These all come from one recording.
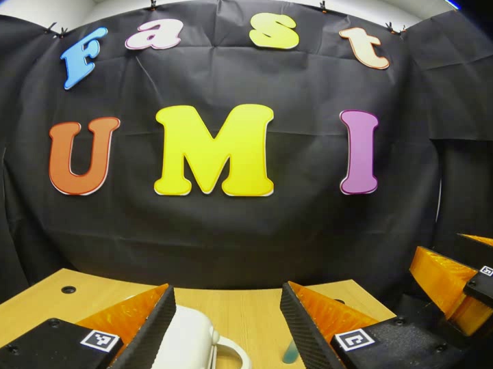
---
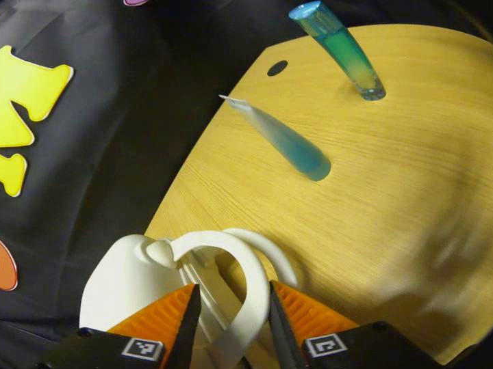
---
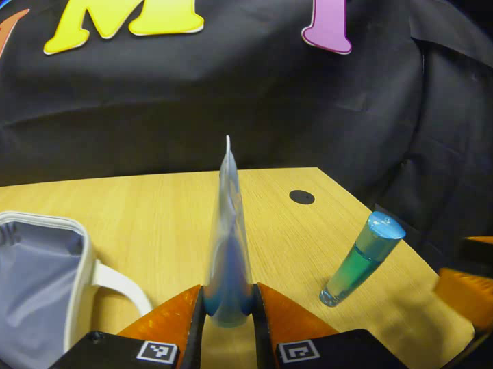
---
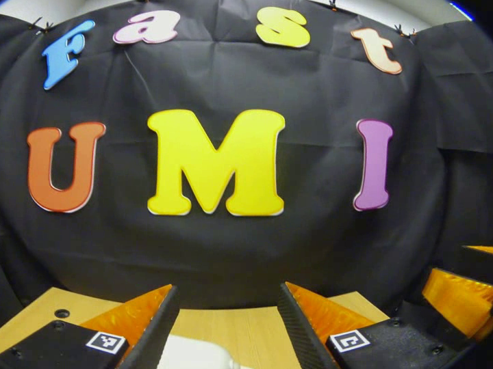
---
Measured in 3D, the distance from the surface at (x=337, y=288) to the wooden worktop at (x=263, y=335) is 0.316 m.
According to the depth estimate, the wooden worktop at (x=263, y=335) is 0.442 m from the camera.
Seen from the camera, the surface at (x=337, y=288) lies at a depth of 0.611 m.
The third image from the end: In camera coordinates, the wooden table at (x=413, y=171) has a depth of 0.165 m.
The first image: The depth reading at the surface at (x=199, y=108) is 0.589 m.
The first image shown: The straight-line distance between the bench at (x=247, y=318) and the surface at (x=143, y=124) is 0.686 m.
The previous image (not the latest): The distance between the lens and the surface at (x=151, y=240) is 0.282 m.
